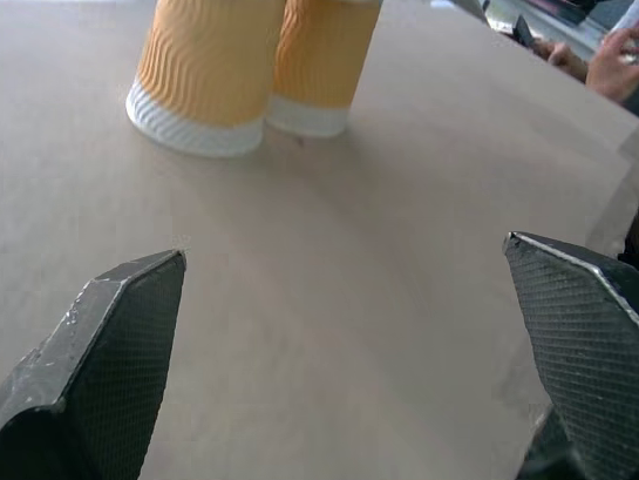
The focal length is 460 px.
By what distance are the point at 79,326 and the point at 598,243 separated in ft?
1.159

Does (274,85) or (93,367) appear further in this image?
(274,85)

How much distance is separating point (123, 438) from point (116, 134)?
0.178 m

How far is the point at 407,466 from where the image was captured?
0.153 metres

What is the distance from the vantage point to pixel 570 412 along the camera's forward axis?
78 mm

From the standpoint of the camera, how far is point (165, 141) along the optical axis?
22.3cm

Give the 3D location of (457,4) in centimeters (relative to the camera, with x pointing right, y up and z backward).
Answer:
(29.7, 50.8, -99.2)

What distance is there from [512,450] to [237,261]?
0.129 meters

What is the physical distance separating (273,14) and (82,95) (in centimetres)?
10.4

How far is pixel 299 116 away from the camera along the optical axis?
0.275 m

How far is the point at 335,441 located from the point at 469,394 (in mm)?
68

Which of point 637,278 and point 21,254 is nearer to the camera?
point 637,278

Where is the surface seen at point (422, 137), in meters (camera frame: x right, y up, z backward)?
(0.076, 0.076, -0.345)

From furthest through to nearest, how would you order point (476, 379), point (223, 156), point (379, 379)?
point (223, 156), point (476, 379), point (379, 379)

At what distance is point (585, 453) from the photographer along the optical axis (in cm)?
7.4

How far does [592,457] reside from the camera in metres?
0.073

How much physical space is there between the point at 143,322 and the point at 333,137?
0.768 feet

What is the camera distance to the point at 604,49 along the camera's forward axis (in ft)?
2.706

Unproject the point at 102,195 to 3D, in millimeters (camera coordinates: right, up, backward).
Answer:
(-88, 18, -184)

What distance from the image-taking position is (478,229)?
0.284 meters

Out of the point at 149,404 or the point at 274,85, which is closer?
the point at 149,404

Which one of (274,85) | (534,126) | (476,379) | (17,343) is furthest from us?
(534,126)

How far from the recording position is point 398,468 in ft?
0.495
